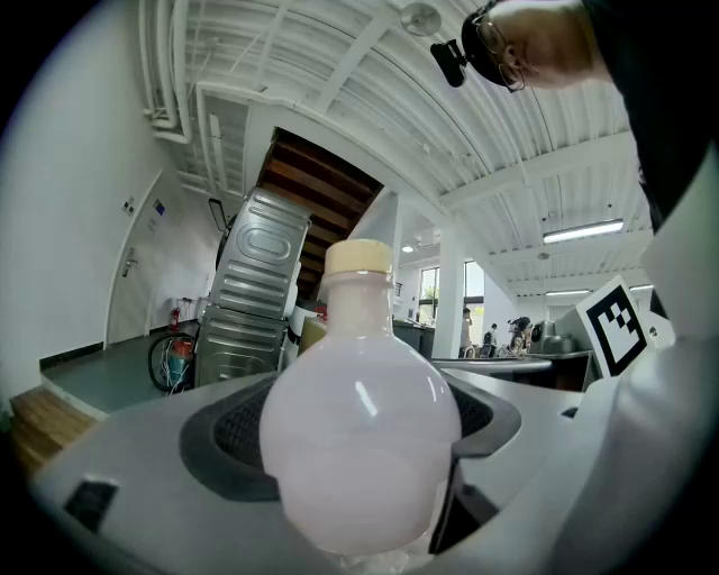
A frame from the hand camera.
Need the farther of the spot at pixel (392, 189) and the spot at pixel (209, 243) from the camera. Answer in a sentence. Between the spot at pixel (392, 189) and the spot at pixel (209, 243), the one lying at greater depth is the spot at pixel (209, 243).
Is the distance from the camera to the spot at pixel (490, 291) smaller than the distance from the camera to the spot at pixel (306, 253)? no
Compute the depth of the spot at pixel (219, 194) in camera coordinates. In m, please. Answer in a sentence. The spot at pixel (219, 194) appears at a camera distance of 1.95 m.
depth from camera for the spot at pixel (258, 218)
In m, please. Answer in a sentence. The spot at pixel (258, 218) lies at roughly 0.98 m from the camera.
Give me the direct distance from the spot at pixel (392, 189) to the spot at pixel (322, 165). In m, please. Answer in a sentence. The estimated distance from the spot at pixel (322, 165) to the spot at pixel (392, 189) is 0.77 m.
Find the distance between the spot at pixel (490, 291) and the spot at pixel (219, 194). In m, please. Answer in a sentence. Measured in 3D, the distance from the spot at pixel (490, 291) to the spot at pixel (219, 194) is 7.09 m.
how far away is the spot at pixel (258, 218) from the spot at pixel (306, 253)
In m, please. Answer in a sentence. In the real scene, the spot at pixel (306, 253) and the spot at pixel (258, 218) are separated by 1.34 m, point to point.
